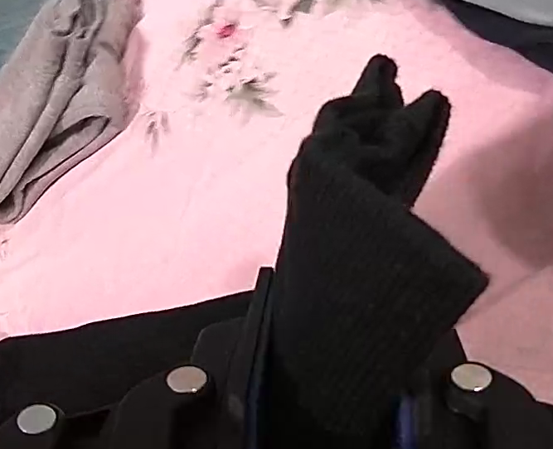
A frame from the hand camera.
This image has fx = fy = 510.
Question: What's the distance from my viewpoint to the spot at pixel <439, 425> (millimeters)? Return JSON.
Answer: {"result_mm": 74}

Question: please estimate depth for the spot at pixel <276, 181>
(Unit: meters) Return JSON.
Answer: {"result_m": 0.323}

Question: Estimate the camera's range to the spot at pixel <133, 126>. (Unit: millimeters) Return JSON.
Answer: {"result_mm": 459}

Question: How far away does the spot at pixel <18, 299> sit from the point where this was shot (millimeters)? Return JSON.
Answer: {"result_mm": 481}

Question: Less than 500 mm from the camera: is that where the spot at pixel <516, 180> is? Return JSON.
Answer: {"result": true}

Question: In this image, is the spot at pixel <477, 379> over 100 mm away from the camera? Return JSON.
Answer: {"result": false}

